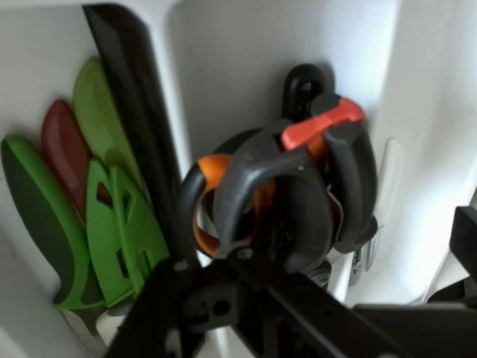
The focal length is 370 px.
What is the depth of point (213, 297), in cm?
11.4
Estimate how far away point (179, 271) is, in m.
0.106
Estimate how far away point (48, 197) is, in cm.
16.0
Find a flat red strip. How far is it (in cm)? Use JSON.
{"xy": [322, 126], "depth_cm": 13.0}
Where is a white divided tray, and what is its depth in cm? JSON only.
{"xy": [425, 72], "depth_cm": 22.9}
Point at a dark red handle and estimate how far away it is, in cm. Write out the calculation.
Location: (66, 146)
Endpoints: (51, 166), (89, 150)
Size in the image = √((89 - 51)² + (166 - 150)²) = 41 px
Real size ≈ 1.7 cm
Depth = focal length · real size / size in the image = 370 · 1.7 / 41 = 15.3 cm
